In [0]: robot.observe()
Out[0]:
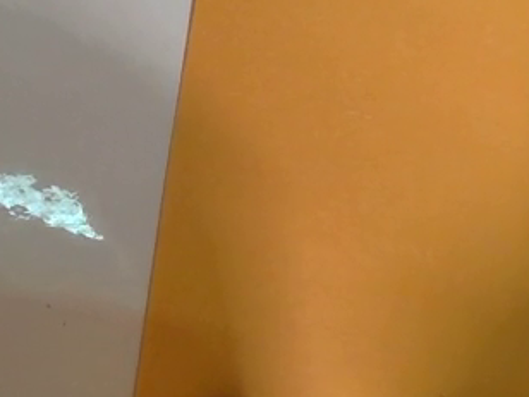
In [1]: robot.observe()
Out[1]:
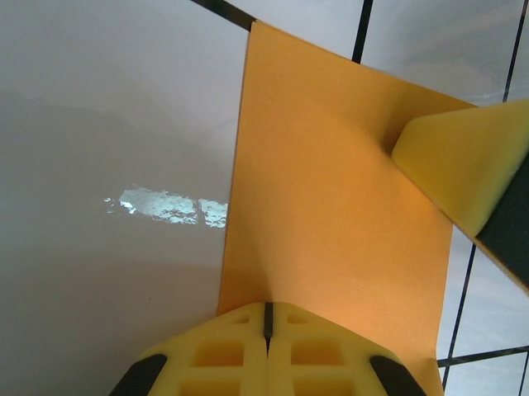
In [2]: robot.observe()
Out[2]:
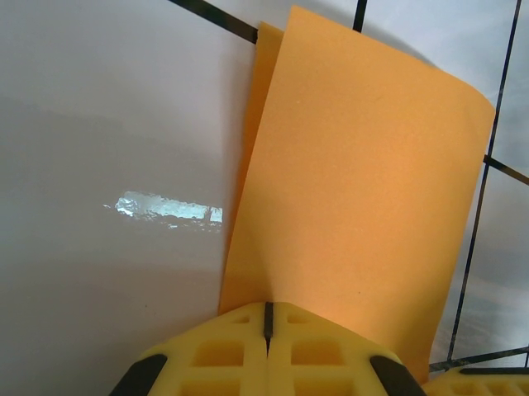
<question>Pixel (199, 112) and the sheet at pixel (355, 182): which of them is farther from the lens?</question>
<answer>sheet at pixel (355, 182)</answer>
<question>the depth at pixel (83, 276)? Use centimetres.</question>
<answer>6.9</answer>
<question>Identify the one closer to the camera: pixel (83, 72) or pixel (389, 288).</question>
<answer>pixel (83, 72)</answer>
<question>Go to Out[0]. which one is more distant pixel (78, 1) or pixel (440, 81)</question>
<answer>pixel (440, 81)</answer>
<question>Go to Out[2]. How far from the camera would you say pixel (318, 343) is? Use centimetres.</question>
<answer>7.1</answer>
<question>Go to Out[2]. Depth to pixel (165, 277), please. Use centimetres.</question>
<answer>7.8</answer>
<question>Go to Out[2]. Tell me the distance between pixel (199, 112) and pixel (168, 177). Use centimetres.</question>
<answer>1.7</answer>
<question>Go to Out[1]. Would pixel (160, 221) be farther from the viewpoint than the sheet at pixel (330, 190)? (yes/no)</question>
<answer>no</answer>
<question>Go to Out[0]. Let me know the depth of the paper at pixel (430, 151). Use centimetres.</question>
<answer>10.9</answer>
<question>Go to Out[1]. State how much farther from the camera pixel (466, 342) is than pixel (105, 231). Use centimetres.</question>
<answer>9.1</answer>
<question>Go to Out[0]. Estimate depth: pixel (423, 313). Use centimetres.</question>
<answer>11.4</answer>
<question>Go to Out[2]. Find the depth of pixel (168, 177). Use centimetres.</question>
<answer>7.6</answer>
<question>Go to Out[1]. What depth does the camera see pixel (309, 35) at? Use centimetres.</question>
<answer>9.1</answer>
